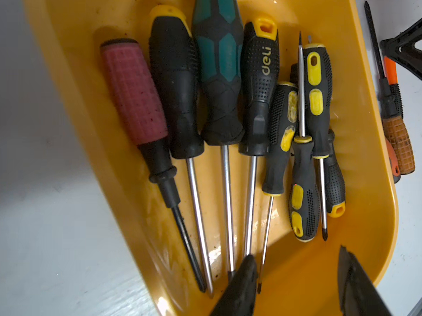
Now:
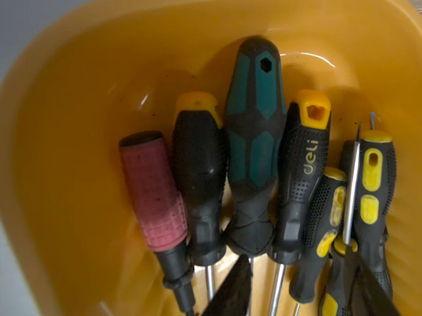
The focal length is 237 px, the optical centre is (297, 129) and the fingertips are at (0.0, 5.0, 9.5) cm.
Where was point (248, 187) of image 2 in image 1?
[219, 82]
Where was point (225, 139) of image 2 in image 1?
[195, 45]
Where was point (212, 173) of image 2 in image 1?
[187, 71]
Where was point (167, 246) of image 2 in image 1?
[153, 138]
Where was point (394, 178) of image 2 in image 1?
[331, 76]
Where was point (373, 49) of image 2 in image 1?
out of view
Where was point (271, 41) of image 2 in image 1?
out of view
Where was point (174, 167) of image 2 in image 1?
[153, 67]
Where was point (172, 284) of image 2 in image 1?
[158, 177]
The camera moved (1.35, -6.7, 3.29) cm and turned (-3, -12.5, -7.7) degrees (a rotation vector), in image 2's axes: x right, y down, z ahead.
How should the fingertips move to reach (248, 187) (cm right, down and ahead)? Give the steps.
In image 1: (219, 82)
Lens distortion: small
Corrected for the turn = (219, 82) rotated by (3, 12.5, 7.7) degrees = (280, 65)
Parallax in y = 65 - 187 = -122 px
Pixels from centre = 65 - 129 = -64 px
Depth = (focal length * move down - pixels from centre * move ahead) / parallax = (237 * (-6.7) - (-64) * 3.29) / (-122) = (-1587.9 - (-210.56)) / (-122) = -1377.34 / (-122) = 11.3 cm
Right of the camera ≈ -2.4 cm
Down from the camera ≈ 2.6 cm
From the fingertips = (right, down, depth) - fingertips = (-2.4, 2.6, 11.3) - (0.0, 5.0, 9.5) = (-2.4, -2.4, 1.8) cm
Would closing now pinch that exact spot? no
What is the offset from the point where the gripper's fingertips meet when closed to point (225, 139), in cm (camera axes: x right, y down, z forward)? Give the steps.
In image 1: (195, 45)
Lens distortion: small
Corrected for the turn = (195, 45) rotated by (3, 12.5, 7.7) degrees = (262, 27)
Parallax in y = 27 - 139 = -112 px
Pixels from centre = 27 - 129 = -102 px
Depth = (focal length * move down - pixels from centre * move ahead) / parallax = (237 * (-6.7) - (-102) * 3.29) / (-112) = (-1587.9 - (-335.58)) / (-112) = -1252.32 / (-112) = 11.2 cm
Right of the camera = (x - centre x) * depth / focal length = (225 - 297) * 11.2 / 237 = -3.4 cm
Down from the camera = (y - centre y) * depth / focal length = (139 - 129) * 11.2 / 237 = 0.5 cm
From the fingertips = (right, down, depth) - fingertips = (-3.4, 0.5, 11.2) - (0.0, 5.0, 9.5) = (-3.4, -4.5, 1.7) cm
Would closing now pinch that exact spot? no
